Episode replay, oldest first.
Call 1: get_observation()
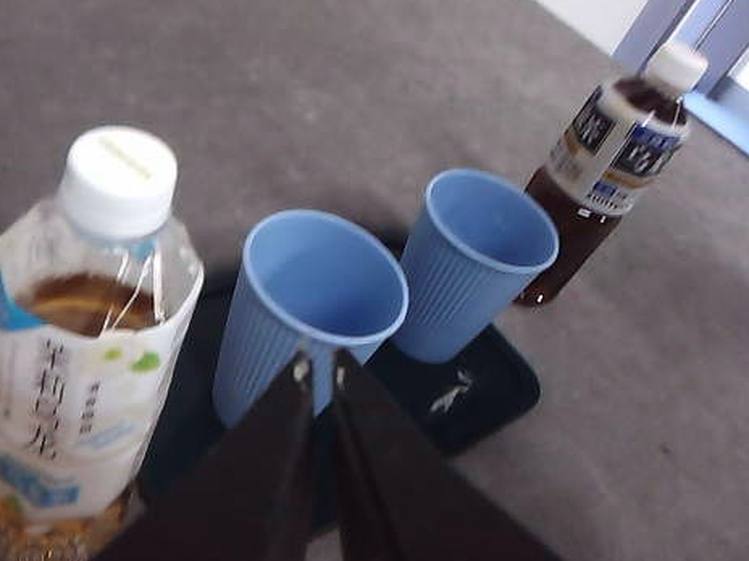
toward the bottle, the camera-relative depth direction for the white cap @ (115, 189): farther
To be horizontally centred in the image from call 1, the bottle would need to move left.
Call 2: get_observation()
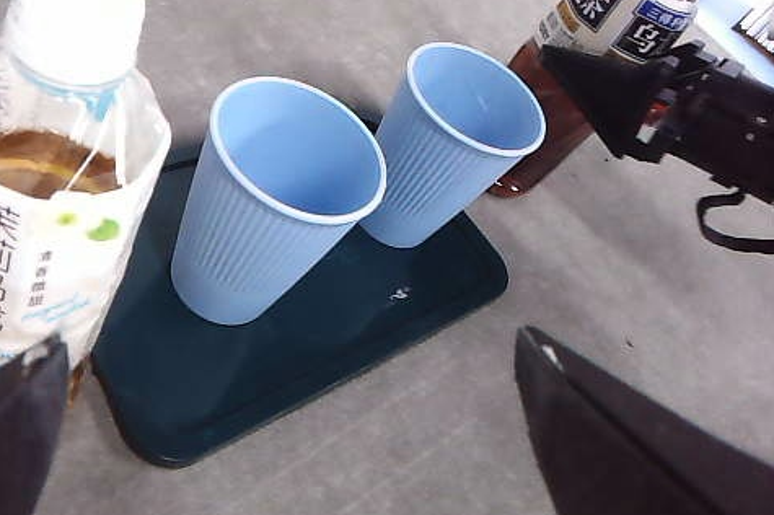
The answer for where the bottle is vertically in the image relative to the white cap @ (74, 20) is down.
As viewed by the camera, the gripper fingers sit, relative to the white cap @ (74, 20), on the right.
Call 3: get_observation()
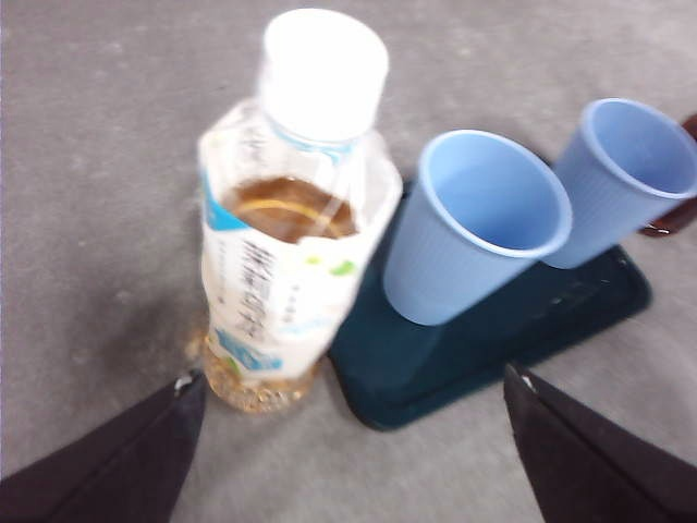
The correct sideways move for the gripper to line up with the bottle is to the left.
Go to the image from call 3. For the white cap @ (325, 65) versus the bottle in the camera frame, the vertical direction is up.
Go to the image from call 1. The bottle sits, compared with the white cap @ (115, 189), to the right in the photo.
